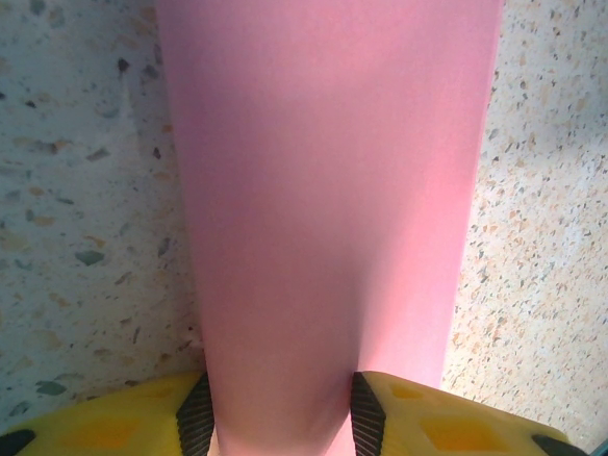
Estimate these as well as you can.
offset to the pink paper located at x=329, y=110, gripper frame:
right: 0.3 in, then up: 2.4 in, then forward: 0.4 in
